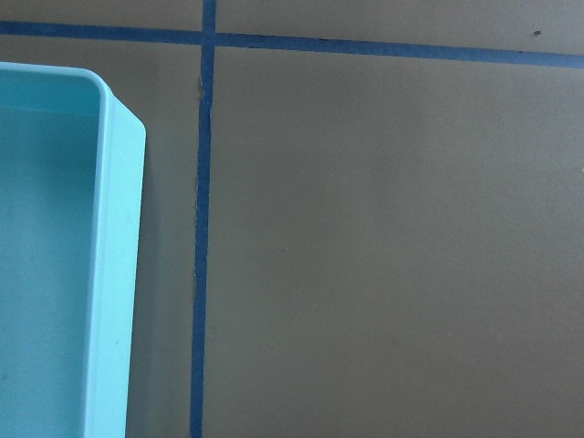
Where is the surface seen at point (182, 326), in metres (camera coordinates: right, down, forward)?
(-0.090, 0.088, 0.342)

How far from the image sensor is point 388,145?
0.343 meters

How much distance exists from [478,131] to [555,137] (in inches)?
2.60

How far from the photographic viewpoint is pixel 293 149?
33.9 centimetres

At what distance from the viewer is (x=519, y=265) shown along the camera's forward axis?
35.4 centimetres

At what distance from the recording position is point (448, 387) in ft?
1.168

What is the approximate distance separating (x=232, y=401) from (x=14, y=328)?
182 millimetres

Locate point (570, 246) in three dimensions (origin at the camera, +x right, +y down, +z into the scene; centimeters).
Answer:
(23.5, 2.5, 35.6)

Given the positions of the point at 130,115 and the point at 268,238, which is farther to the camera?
the point at 268,238

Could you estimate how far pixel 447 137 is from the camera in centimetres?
34.5

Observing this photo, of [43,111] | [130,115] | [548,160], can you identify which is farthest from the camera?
[548,160]

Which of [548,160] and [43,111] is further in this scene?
[548,160]

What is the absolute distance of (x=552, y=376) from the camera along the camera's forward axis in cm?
36.0

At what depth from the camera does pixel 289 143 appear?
33.9 centimetres

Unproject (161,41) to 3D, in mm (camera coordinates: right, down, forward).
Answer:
(-103, -138, 330)

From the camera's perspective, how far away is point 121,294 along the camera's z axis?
0.296m

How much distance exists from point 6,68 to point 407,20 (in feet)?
0.924

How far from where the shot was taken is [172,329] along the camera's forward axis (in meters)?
0.342

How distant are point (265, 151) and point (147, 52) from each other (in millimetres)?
119

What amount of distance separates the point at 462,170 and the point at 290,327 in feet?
0.628

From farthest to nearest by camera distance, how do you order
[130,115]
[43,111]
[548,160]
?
[548,160] > [43,111] > [130,115]

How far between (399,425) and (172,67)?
1.138 feet
